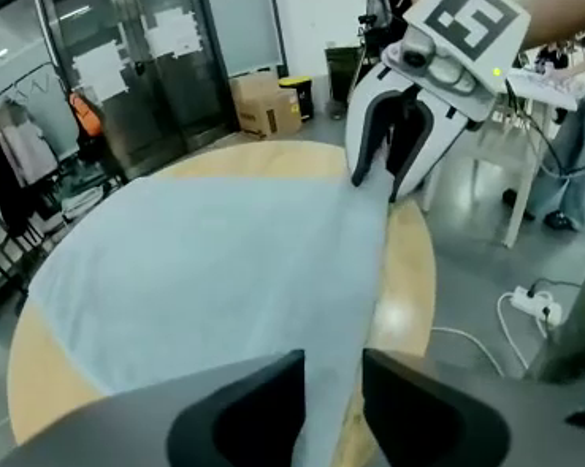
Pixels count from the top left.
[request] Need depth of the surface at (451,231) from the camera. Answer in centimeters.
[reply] 110.0
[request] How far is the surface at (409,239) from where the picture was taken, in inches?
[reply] 8.0
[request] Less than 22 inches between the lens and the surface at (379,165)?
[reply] Yes
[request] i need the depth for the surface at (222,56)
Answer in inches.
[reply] 97.6
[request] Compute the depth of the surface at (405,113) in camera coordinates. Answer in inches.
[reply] 8.0
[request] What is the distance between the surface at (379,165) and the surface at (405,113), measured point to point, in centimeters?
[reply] 5.9
